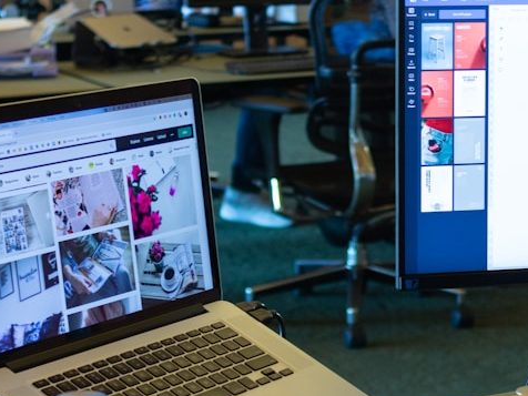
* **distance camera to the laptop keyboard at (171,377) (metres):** 1.998
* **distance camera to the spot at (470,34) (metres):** 2.093
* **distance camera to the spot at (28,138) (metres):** 1.936
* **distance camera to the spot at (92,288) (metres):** 2.006
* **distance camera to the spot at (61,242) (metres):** 1.965
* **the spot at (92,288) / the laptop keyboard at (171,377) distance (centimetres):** 13.2
